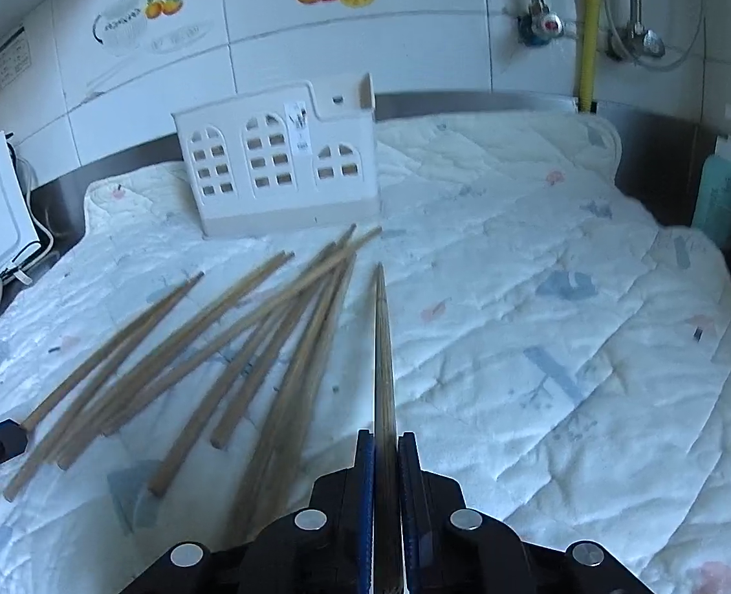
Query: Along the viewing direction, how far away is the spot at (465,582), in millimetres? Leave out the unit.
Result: 59
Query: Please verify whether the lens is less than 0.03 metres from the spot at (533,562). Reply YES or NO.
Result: NO
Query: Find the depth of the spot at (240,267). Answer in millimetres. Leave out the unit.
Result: 325
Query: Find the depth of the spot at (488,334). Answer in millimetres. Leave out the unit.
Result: 214
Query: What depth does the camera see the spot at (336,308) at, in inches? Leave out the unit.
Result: 9.6
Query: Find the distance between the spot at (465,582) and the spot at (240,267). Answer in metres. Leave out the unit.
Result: 0.304
